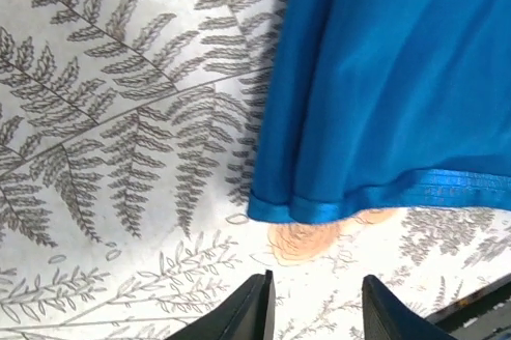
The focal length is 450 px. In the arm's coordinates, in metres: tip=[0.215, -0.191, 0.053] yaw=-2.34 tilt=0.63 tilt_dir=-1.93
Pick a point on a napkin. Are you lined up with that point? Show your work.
Napkin: pixel (451, 84)
Where the gripper would land, going straight down: (268, 228)
Offset right in the picture: about 0.090 m
Offset up in the picture: about 0.039 m
Picture right, in the arm's axes = (cos(yaw), sin(yaw)) = (cos(-2.34), sin(-2.34)) = (-0.696, -0.718)
Picture up, in the arm's axes = (-sin(yaw), cos(yaw)) = (0.718, -0.696)
Move = offset right * picture right + offset up * picture up = 0.090 * (-0.696, -0.718) + 0.039 * (0.718, -0.696) = (-0.035, -0.092) m
Target = tip + move = (0.215, -0.191) + (-0.035, -0.092) = (0.180, -0.283) m
Length of the move = sqrt((-0.035)^2 + (-0.092)^2) = 0.098 m
Lined up (within 0.02 m)? 0.098 >= 0.02, so no
